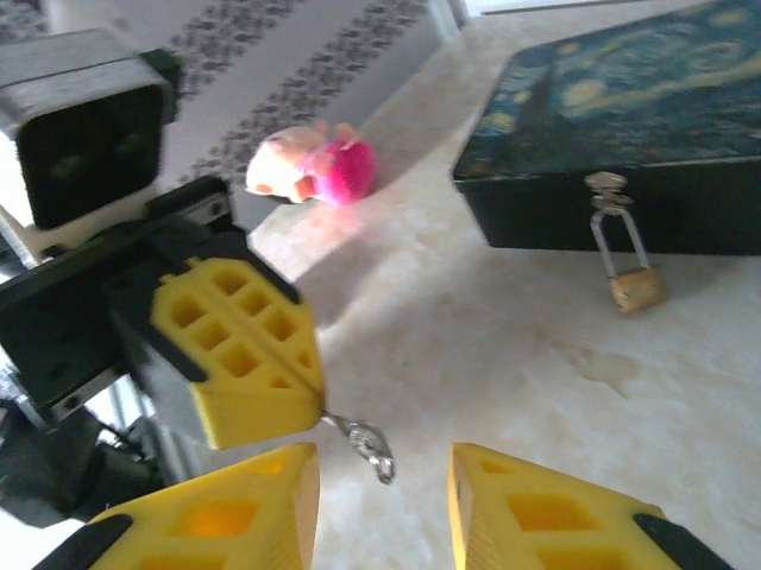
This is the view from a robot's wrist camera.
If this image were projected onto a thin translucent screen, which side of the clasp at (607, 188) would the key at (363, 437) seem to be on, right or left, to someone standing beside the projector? left
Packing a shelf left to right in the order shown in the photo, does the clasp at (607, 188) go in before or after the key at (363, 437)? after
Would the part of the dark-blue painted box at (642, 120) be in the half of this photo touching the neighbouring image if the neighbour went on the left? no
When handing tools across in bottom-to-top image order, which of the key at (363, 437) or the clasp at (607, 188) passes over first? the key
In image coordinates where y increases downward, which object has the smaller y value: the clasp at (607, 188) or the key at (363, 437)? the clasp
